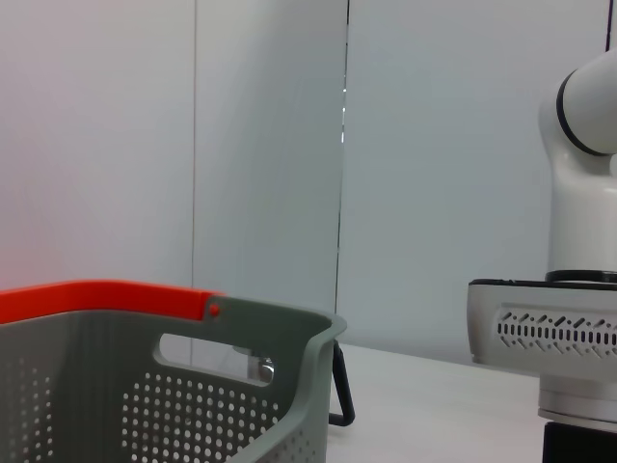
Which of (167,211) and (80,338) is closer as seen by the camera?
(80,338)

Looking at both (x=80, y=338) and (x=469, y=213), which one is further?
(x=469, y=213)

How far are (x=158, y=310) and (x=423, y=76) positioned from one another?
64.0cm

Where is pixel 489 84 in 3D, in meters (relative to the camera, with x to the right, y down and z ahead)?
(0.288, -0.232, 0.907)

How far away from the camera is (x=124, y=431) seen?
487 millimetres

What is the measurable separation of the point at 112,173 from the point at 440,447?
436 mm

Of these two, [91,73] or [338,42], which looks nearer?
[91,73]

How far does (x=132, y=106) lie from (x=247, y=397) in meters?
0.302

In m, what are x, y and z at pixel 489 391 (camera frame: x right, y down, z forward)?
(0.252, 0.209, 0.795)

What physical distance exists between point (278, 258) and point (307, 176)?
14.6 centimetres

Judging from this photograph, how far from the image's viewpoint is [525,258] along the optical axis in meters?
0.903

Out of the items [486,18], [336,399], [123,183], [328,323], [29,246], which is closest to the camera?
[328,323]

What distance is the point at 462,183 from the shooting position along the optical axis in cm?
92.8

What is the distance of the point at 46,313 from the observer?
461 millimetres

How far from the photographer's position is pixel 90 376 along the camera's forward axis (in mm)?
483

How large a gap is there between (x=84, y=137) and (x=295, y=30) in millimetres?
425

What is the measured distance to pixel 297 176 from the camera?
0.876 m

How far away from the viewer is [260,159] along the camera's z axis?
78.3 centimetres

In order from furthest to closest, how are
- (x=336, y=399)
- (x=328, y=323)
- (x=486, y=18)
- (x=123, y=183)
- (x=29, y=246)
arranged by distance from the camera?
(x=486, y=18), (x=336, y=399), (x=123, y=183), (x=29, y=246), (x=328, y=323)

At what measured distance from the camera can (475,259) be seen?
0.928 meters

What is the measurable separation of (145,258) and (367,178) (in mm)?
485

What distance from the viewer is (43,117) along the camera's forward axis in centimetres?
48.1

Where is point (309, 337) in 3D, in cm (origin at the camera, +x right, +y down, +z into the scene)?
(0.6, 7.1, 41.0)
